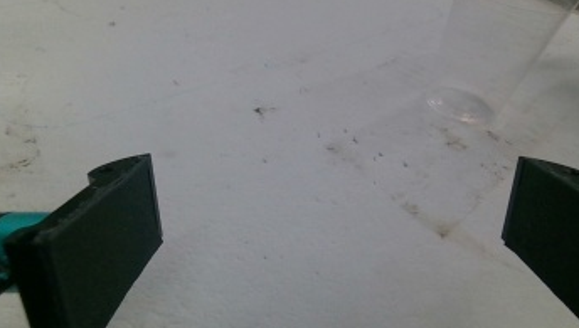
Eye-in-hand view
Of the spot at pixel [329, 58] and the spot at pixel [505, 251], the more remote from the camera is the spot at pixel [329, 58].
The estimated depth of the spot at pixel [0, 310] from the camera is 98 millimeters.
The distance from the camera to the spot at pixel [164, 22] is 294 millimeters.
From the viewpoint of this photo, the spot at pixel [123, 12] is 299 millimeters away.
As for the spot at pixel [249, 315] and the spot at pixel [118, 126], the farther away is the spot at pixel [118, 126].
